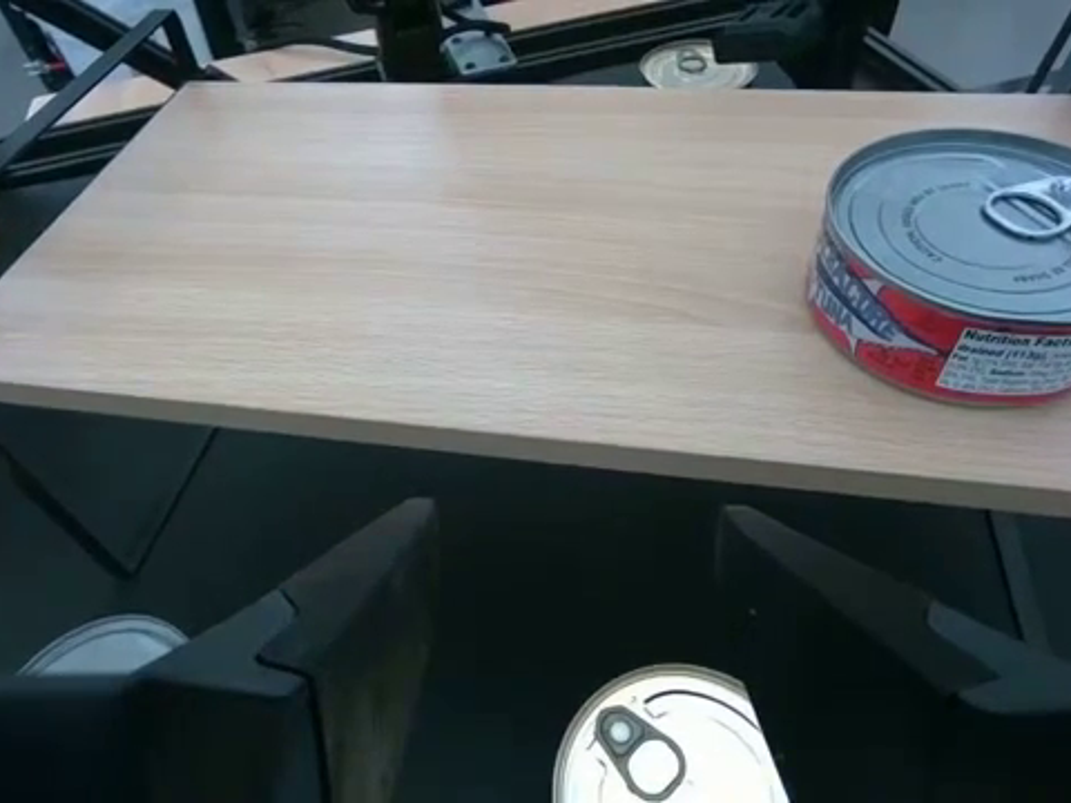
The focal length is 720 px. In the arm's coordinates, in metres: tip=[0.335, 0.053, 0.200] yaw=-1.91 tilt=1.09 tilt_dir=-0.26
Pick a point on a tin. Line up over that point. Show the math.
Tin: at (672, 743)
Where the gripper would land: (604, 677)
Offset right in the picture: about 0.019 m
Offset up in the picture: about 0.016 m (as if seen from straight overhead; perspective puts the point's pixel below the landing spot)
Picture right, in the arm's axes = (cos(yaw), sin(yaw)) = (cos(-1.91), sin(-1.91)) = (-0.333, -0.943)
Picture up, in the arm's axes = (-sin(yaw), cos(yaw)) = (0.943, -0.333)
Move = offset right * picture right + offset up * picture up = 0.019 * (-0.333, -0.943) + 0.016 * (0.943, -0.333) = (0.009, -0.023) m
New position = tip + move = (0.335, 0.053) + (0.009, -0.023) = (0.344, 0.030) m
Distance to move = sqrt(0.009^2 + (-0.023)^2) = 0.025 m
Lined up before moving (within 0.02 m)? 0.025 >= 0.02, so no
